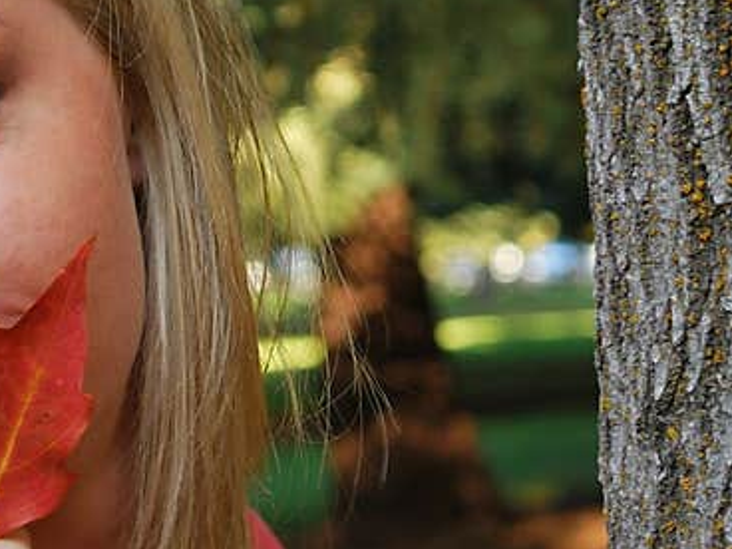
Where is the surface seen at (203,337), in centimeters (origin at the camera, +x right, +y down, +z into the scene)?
(-18, 7, 176)

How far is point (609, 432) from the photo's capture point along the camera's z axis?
141 cm

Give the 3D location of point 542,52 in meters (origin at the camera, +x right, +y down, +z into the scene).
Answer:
(0.75, -0.95, 7.16)

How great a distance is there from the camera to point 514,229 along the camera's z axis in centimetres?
2337

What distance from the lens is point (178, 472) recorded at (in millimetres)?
1745

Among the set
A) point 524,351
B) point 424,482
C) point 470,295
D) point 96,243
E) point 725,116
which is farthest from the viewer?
point 470,295

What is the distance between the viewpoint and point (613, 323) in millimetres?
1384

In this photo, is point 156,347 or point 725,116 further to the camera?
point 156,347

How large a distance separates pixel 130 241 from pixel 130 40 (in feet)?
0.73

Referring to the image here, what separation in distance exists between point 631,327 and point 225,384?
1.86 ft

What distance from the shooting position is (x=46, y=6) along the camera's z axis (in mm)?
1562

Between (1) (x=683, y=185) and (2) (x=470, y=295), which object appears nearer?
(1) (x=683, y=185)

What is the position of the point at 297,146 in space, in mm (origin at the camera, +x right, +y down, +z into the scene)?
(-370, -685, 8822)

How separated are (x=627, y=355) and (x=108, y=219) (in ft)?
1.68

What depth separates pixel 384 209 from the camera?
1136cm

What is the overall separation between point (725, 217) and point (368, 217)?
10.1 metres

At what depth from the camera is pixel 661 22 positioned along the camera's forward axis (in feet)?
4.32

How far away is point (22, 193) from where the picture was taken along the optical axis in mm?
1438

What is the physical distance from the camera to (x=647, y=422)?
52.8 inches

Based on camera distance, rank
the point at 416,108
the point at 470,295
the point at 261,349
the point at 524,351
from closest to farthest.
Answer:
1. the point at 261,349
2. the point at 416,108
3. the point at 524,351
4. the point at 470,295

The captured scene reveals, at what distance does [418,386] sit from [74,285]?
9811 mm

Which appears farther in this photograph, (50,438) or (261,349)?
(261,349)

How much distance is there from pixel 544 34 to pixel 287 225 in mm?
5138
